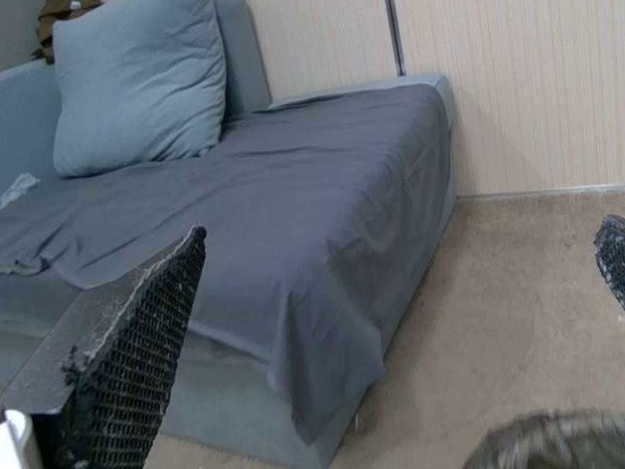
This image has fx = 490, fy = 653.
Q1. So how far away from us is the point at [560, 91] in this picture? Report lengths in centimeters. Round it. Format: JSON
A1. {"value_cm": 112}

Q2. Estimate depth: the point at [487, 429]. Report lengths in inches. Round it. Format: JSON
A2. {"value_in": 29}

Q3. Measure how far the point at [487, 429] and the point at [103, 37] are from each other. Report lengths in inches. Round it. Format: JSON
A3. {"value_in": 48}

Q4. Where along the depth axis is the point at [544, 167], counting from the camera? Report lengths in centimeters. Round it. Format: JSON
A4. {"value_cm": 122}

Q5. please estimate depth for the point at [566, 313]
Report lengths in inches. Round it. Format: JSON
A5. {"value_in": 34}

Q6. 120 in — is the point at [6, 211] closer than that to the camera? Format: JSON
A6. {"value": true}

